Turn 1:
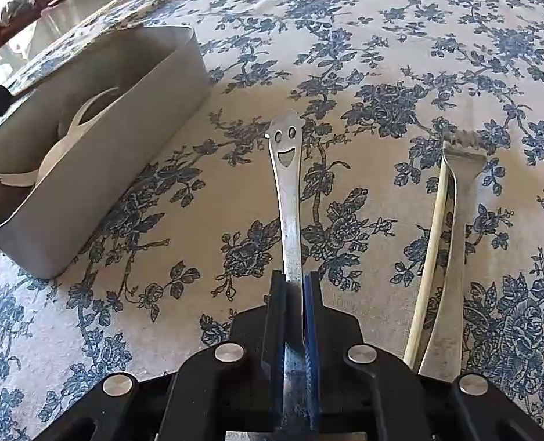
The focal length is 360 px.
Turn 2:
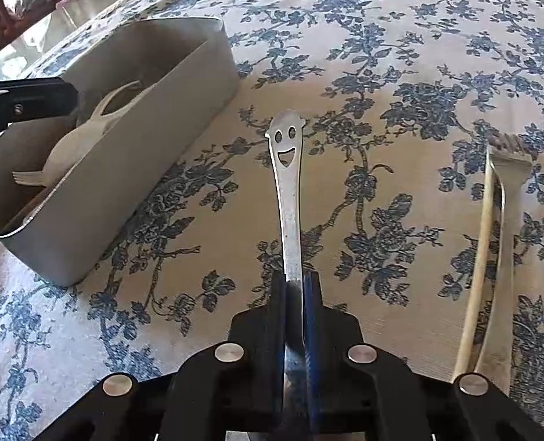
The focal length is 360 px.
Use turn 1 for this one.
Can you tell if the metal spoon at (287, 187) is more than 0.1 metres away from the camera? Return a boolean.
True
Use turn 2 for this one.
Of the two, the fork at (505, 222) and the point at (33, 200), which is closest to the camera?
The fork at (505, 222)
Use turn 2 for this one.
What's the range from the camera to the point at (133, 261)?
0.187 metres
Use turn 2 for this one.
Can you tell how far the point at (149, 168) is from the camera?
0.204 metres
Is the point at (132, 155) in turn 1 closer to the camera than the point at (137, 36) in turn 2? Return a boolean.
True
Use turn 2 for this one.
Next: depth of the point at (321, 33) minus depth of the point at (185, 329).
0.135 metres
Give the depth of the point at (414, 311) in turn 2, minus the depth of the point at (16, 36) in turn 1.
-0.500 metres
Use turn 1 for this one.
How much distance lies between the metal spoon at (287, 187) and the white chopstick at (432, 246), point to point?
0.080 metres
